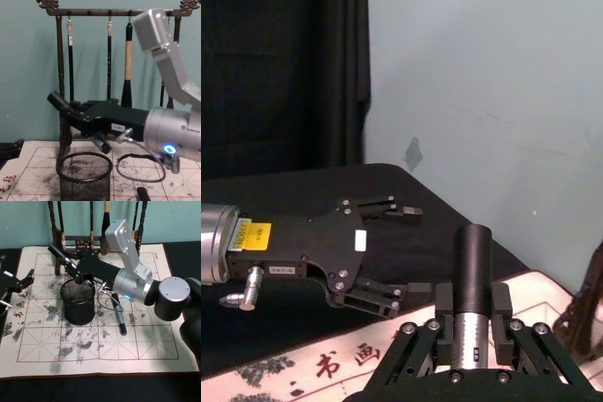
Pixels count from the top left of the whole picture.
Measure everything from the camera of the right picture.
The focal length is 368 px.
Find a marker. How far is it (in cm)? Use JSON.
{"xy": [473, 275], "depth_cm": 16.4}
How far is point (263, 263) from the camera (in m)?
0.267
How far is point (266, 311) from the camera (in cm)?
38.8
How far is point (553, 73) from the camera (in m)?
0.466
